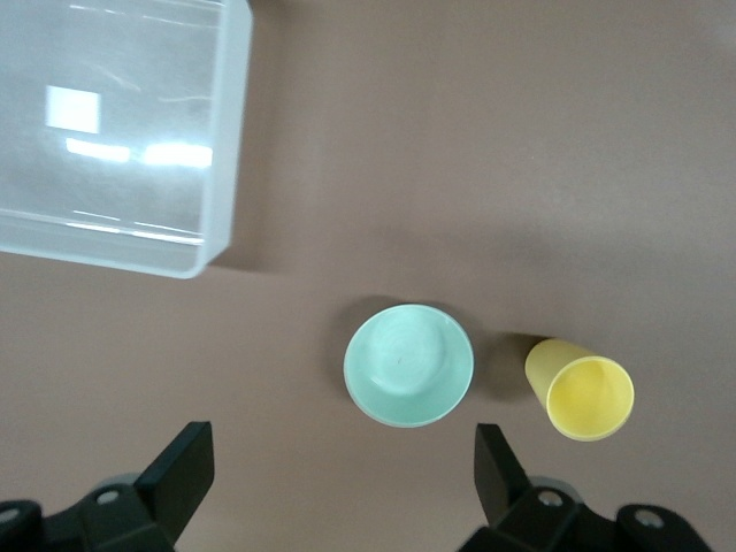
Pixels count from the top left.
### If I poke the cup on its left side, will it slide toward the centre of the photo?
No

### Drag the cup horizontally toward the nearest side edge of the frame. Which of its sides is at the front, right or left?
Right

